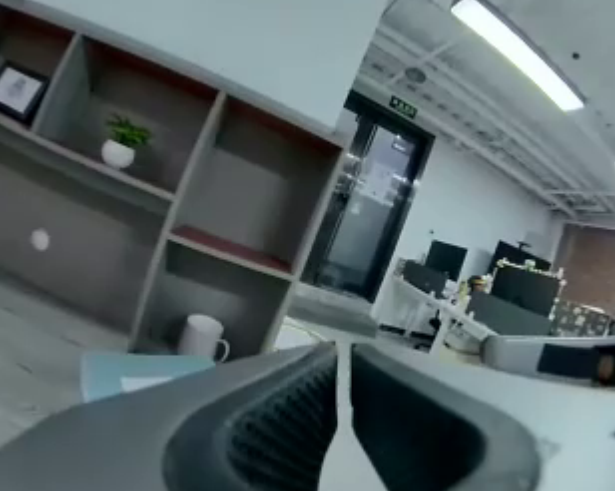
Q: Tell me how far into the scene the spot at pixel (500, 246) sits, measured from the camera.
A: 12.2 feet, roughly.
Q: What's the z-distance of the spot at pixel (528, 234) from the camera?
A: Somewhere near 13.3 feet.
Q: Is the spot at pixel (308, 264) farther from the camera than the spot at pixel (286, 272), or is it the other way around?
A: That's the spot at pixel (308, 264).
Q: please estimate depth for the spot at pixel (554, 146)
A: It's roughly 9.0 feet from the lens.
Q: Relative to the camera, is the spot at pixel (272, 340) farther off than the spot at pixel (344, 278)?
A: no
